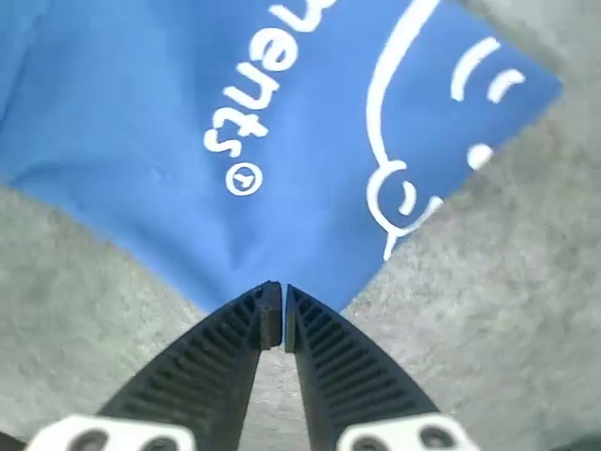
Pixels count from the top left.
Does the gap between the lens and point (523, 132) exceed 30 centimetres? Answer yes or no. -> No.
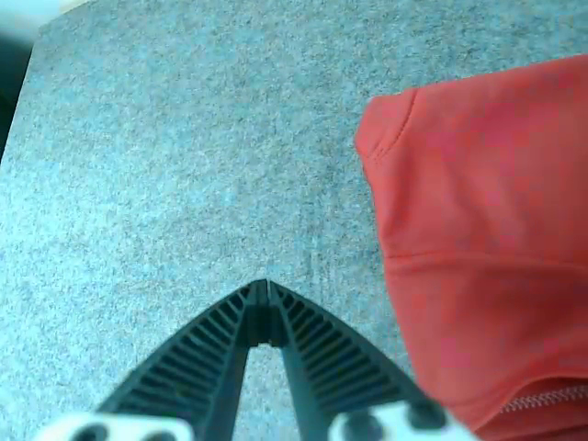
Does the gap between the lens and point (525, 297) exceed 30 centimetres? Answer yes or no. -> No.
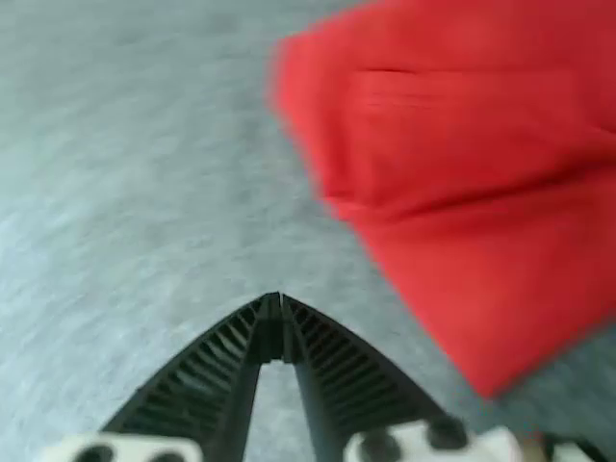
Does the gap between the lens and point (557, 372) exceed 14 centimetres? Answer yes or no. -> Yes.
